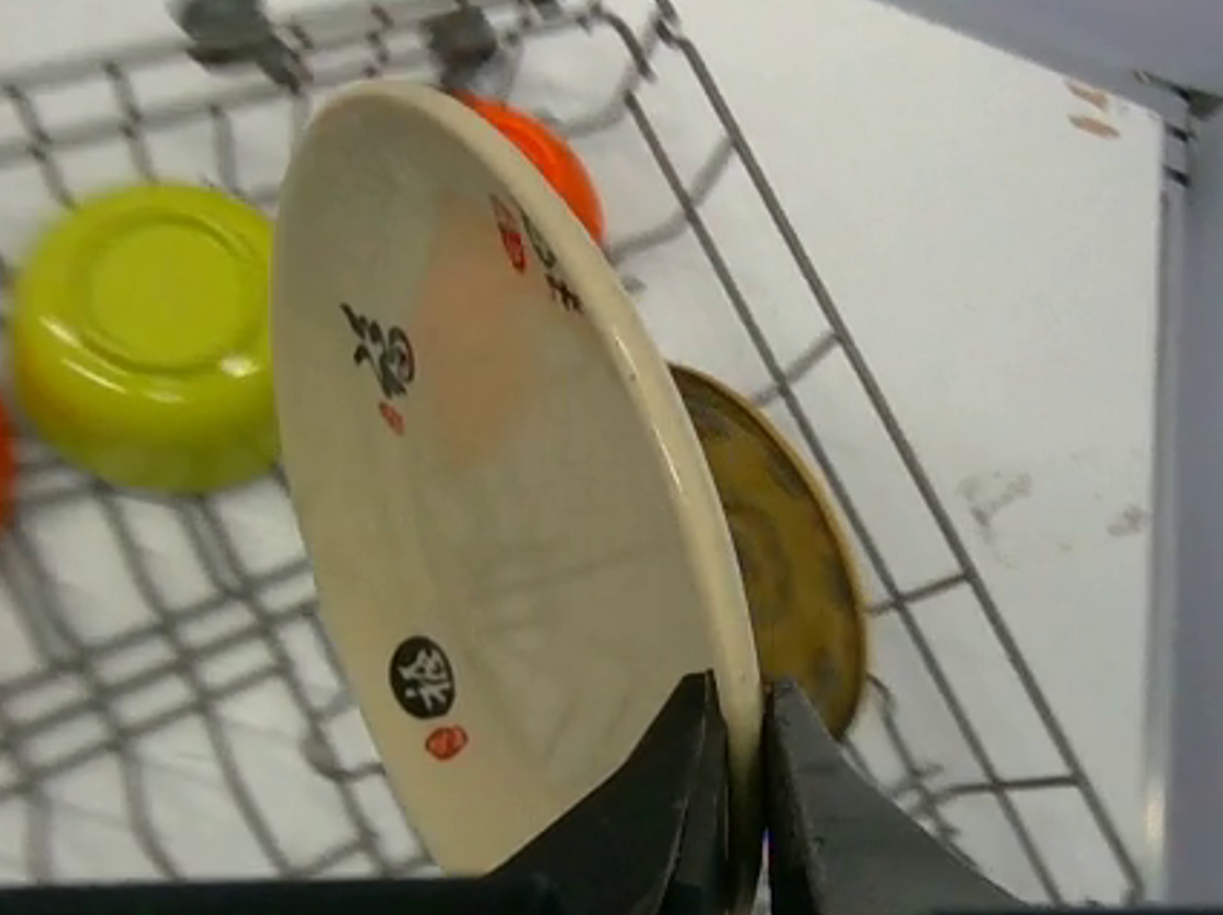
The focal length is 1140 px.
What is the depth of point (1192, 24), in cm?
61.5
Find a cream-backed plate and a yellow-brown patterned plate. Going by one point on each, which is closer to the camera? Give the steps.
Cream-backed plate: pixel (513, 525), depth ≈ 19.6 cm
Yellow-brown patterned plate: pixel (795, 553), depth ≈ 37.3 cm
Compare the depths: 19.6 < 37.3
Closer: cream-backed plate
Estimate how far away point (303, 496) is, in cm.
23.1
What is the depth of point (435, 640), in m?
0.226
